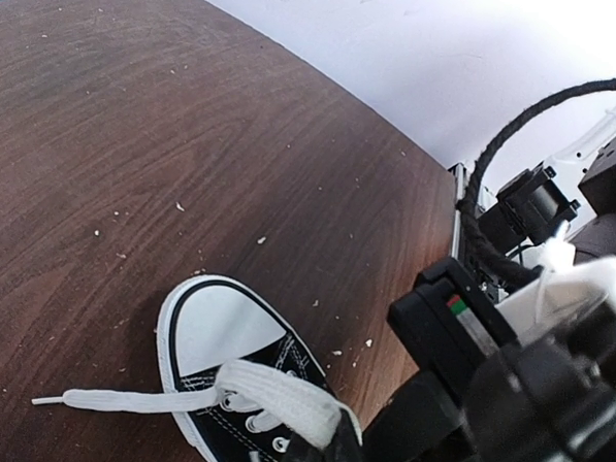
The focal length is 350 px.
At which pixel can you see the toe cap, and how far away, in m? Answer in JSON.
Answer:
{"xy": [215, 327], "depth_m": 0.170}

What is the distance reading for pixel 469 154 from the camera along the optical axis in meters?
0.58

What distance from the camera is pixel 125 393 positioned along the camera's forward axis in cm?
15.8

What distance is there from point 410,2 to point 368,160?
0.30m

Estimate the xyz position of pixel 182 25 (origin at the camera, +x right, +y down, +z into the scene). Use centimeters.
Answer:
(-18.5, -30.1, 42.6)

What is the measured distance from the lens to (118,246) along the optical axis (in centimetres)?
20.7

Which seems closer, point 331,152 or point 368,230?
point 368,230

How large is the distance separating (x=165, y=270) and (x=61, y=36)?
0.33 meters

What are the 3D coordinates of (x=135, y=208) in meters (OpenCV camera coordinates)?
(-0.124, -0.017, 0.230)

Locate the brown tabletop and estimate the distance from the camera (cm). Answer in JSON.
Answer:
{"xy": [136, 162], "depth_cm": 25.3}

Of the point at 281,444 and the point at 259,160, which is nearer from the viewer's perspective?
the point at 281,444

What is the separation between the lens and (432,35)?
48.4cm

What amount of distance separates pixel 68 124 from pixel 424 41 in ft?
1.70

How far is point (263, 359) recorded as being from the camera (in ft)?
0.57

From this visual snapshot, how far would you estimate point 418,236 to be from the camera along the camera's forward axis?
381 mm

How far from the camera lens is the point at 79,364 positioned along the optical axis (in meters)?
0.15

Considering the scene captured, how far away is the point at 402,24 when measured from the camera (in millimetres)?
491

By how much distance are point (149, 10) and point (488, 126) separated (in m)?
0.58
